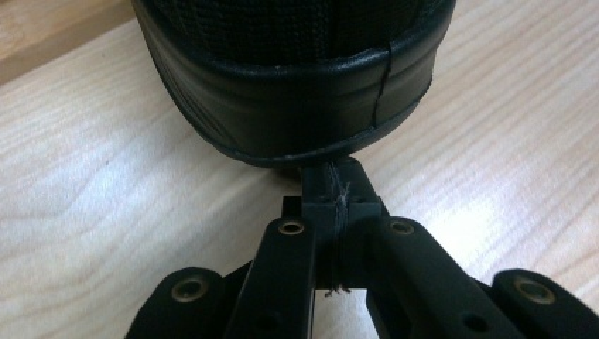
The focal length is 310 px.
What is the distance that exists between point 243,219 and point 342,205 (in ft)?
0.150

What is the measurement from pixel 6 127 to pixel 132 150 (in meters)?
0.046

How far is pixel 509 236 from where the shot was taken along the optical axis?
0.117 m

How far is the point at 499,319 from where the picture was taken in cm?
4.8

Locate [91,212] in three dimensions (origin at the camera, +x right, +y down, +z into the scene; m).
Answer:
(-0.074, 0.015, 0.108)

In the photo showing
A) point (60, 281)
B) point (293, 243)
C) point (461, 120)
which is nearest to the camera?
point (293, 243)

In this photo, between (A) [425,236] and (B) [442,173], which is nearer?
(A) [425,236]

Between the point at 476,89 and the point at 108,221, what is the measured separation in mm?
154

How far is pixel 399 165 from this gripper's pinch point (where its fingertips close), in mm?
31

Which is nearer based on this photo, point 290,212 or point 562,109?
point 290,212

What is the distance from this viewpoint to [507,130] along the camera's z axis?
0.127 metres

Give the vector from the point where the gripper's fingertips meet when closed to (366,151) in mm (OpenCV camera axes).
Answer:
(17, -14, 7)

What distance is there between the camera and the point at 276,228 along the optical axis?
2.90 inches

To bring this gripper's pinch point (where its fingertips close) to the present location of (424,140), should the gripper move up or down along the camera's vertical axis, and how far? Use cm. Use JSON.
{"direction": "up", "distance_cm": 1.9}

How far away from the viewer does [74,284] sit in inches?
4.06

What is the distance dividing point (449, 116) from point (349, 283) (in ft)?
0.275

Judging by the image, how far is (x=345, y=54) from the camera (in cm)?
6.4

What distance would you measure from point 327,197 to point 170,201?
62mm

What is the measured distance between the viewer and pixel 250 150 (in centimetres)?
7.5

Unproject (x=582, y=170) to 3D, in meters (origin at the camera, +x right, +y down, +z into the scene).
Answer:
(0.117, 0.000, 0.125)

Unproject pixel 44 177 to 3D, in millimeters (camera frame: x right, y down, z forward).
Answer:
(-92, 3, 110)

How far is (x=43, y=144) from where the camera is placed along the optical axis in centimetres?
11.2

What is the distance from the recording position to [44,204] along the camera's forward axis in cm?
10.8

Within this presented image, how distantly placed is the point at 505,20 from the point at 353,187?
12.0 cm

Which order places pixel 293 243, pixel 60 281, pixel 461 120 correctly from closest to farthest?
pixel 293 243
pixel 60 281
pixel 461 120

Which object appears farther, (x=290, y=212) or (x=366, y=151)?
(x=366, y=151)

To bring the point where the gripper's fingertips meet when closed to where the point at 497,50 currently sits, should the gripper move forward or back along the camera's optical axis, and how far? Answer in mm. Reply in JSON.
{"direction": "forward", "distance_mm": 21}
